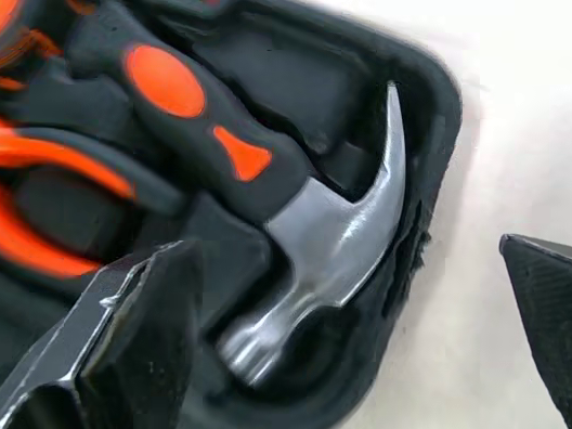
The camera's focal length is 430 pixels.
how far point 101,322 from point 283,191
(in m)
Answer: About 0.079m.
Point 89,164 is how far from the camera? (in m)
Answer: I'd estimate 0.142m.
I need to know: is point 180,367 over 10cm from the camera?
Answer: no
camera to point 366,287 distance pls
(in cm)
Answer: It's roughly 13.8cm from the lens.
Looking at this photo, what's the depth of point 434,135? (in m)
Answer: The camera is 0.142m from point 434,135.
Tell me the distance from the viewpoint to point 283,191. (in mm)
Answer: Roughly 134mm from the viewpoint.
